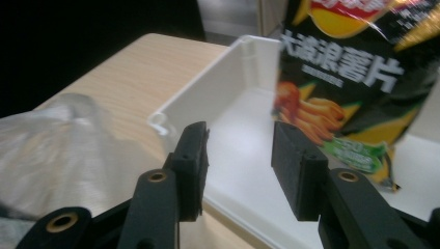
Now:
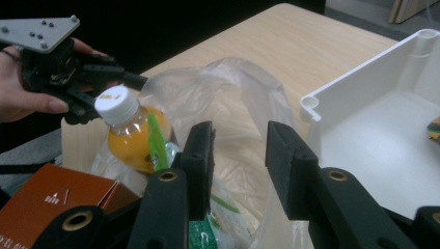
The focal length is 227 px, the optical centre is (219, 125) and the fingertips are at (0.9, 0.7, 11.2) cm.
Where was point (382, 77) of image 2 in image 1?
[227, 80]
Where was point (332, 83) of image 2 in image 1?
[176, 96]
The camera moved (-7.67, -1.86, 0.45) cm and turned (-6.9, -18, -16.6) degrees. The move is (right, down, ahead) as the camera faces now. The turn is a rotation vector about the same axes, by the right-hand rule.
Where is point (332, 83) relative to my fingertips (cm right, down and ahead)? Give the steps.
In image 1: (176, 96)
Lens distortion: small
Corrected for the turn = (176, 96) rotated by (6.9, 18, 16.6) degrees = (261, 67)
Parallax in x = 261 - 332 = -71 px
Pixels from centre = 261 - 219 = 42 px
Depth = (focal length * move right - pixels from centre * move ahead) / parallax = (227 * (-7.67) - 42 * 0.45) / (-71) = (-1741.09 - 18.9) / (-71) = -1759.99 / (-71) = 24.8 cm
Right of the camera = (x - centre x) * depth / focal length = (332 - 219) * 24.8 / 227 = 12.3 cm
Down from the camera = (y - centre y) * depth / focal length = (83 - 125) * 24.8 / 227 = -4.6 cm
Offset = (right, down, depth) - fingertips = (12.3, -4.6, 24.8) - (0.9, 0.7, 11.2) = (11.4, -5.3, 13.6) cm
Is that point where the fingertips would close? no
